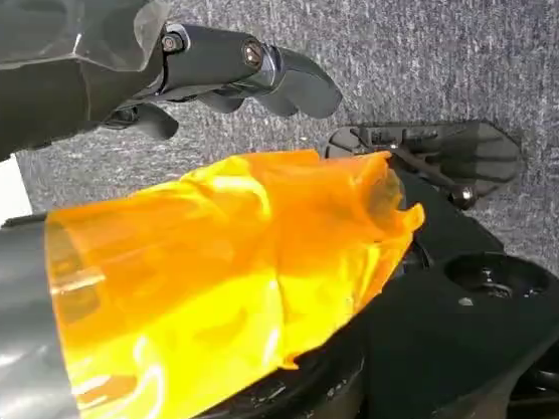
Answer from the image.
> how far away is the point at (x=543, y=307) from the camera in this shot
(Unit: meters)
Looks like 0.194 m.
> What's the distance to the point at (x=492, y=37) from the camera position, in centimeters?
Looks like 45.2 cm.
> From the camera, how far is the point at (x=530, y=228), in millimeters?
The point at (x=530, y=228) sits about 496 mm away.
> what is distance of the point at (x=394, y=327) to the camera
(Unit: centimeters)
About 18.2 cm from the camera.
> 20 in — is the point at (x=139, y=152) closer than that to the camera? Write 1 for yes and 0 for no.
0
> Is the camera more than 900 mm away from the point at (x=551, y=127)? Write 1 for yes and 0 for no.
0
